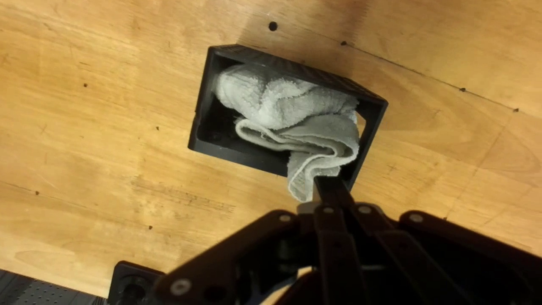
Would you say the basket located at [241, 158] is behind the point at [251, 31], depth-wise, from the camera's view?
no

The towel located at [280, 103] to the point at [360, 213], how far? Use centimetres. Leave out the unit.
12.8

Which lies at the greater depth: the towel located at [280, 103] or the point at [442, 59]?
point at [442, 59]

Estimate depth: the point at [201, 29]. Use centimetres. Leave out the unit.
33.5

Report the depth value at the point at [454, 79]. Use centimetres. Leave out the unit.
34.4

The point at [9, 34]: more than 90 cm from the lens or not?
no

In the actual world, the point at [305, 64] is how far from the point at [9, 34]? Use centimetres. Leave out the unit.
32.9

